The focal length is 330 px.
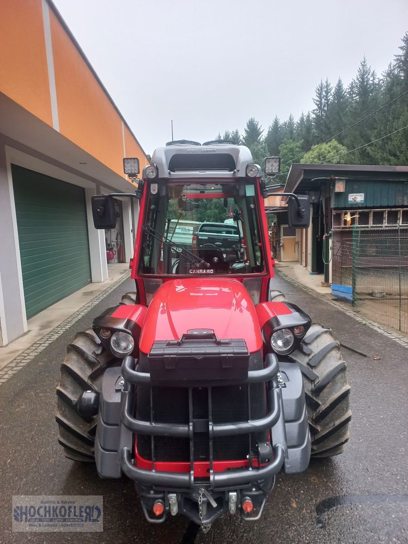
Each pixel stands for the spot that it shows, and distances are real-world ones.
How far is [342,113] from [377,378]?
50391mm

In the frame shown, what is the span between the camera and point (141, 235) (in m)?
3.11

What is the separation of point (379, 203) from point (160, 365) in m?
10.4

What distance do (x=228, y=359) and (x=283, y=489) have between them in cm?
152

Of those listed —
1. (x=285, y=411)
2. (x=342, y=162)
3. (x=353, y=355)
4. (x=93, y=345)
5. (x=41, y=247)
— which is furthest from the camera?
(x=342, y=162)

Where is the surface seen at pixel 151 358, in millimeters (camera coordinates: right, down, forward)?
(-260, 429, 1664)

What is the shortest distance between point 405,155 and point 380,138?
527cm

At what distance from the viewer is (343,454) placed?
2.86 metres

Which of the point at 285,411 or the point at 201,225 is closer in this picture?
the point at 285,411

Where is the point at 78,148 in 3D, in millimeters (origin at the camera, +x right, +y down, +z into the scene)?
(-2546, -2500, 6801)

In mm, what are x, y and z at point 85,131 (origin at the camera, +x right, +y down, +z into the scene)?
(-2510, -2992, 7117)

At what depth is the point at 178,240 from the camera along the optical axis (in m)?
3.19

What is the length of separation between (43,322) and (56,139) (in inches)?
146

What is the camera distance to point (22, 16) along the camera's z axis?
4.61m

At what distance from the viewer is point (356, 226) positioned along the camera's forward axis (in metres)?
7.96

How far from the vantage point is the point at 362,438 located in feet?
10.1

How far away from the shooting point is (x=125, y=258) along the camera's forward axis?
18625 mm

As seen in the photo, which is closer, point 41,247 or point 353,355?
point 353,355

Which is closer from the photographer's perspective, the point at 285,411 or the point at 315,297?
the point at 285,411

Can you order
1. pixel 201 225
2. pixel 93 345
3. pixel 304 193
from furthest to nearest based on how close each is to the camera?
pixel 304 193 > pixel 201 225 > pixel 93 345

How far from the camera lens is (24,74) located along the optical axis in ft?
14.9

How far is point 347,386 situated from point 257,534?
115 cm

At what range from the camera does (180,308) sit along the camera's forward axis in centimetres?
225
